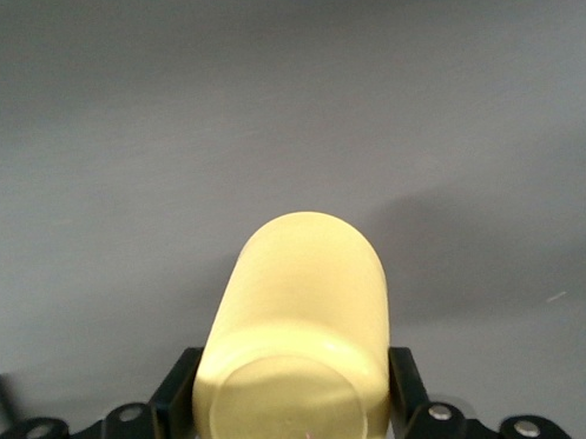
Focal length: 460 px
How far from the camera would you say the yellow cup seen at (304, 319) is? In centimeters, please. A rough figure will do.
About 13 cm.
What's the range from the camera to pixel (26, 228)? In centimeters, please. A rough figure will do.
About 32 cm.
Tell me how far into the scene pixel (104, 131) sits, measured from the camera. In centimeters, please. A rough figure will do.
About 30 cm.
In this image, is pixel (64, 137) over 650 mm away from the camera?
No.
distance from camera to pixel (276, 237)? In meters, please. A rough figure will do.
About 0.19 m.
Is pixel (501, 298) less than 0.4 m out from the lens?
Yes.
